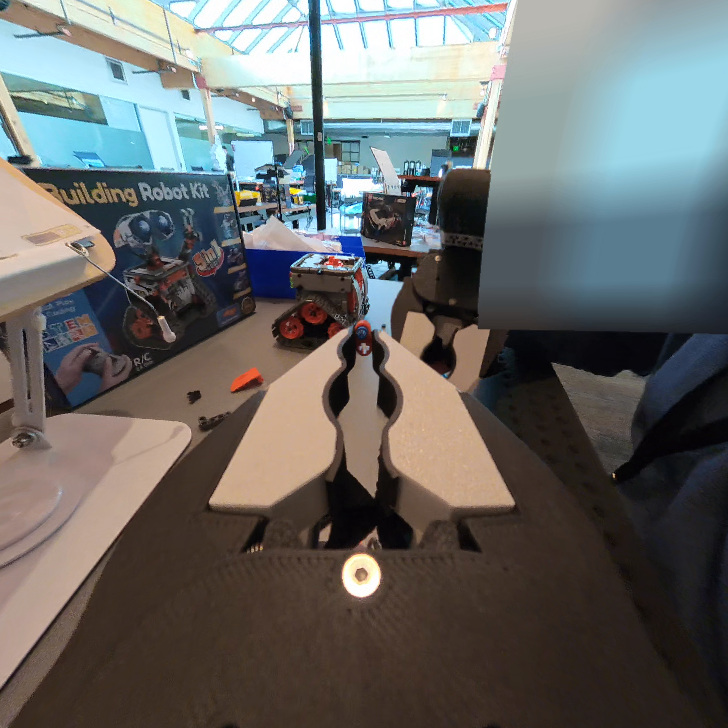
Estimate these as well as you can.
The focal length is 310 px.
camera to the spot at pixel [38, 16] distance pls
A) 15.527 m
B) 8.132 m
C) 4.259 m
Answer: C
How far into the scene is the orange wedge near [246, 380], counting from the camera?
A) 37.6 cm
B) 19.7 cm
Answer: A
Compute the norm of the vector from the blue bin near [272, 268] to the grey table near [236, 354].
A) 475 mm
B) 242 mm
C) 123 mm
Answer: B
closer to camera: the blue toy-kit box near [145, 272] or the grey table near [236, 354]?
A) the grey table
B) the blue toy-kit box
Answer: B
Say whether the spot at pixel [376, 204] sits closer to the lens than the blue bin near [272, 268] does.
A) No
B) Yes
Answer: A
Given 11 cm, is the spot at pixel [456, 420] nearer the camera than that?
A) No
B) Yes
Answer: B
